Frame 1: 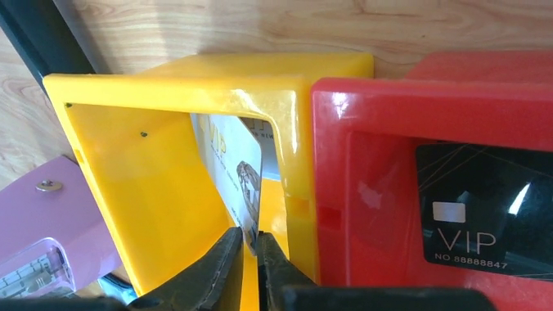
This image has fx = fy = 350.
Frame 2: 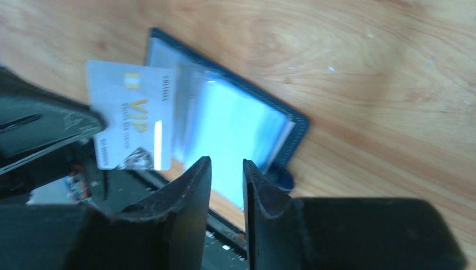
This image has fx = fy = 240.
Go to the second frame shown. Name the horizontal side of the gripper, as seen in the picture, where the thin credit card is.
left
